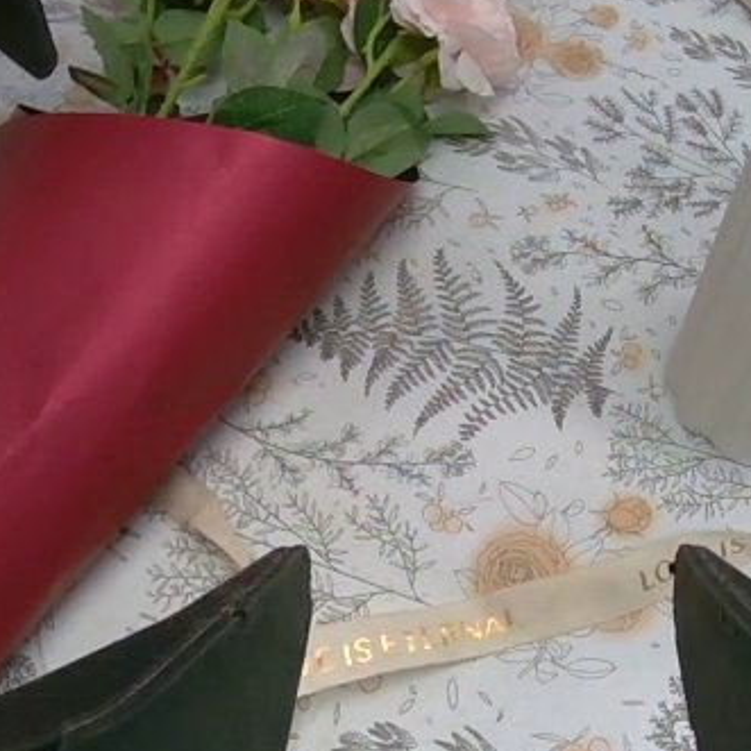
If you kept only the pixel columns with index below width / 2, would the part of the red paper at (116, 264) still be visible?
yes
To centre the red paper at (116, 264) in the shot, which way should the camera pan, left or right?
left
